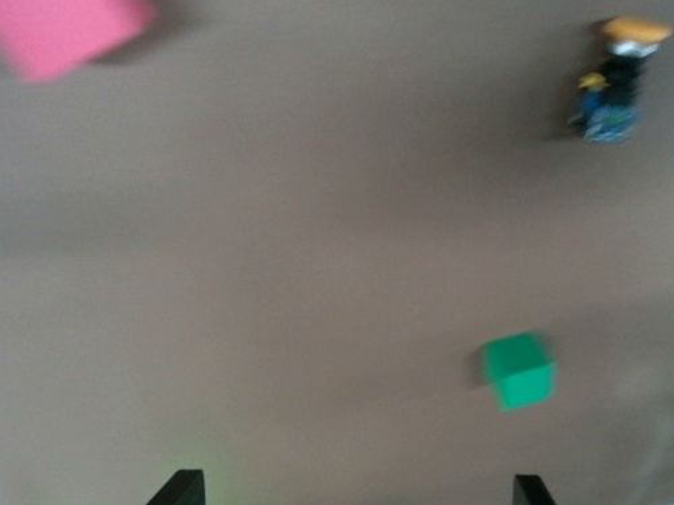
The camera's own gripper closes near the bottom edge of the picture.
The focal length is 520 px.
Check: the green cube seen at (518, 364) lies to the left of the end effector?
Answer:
no
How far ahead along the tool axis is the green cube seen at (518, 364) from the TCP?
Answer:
340 millimeters
